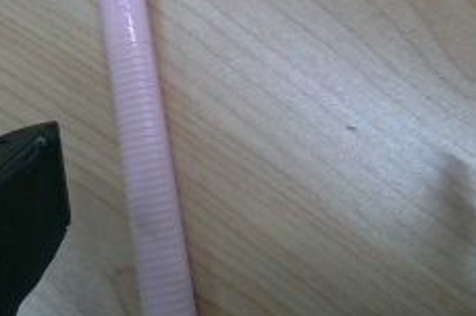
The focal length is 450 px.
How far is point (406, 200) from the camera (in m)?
0.114
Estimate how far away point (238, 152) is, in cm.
12.1
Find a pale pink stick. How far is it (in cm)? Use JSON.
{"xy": [154, 208], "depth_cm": 11.4}
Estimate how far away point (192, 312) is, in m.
0.110
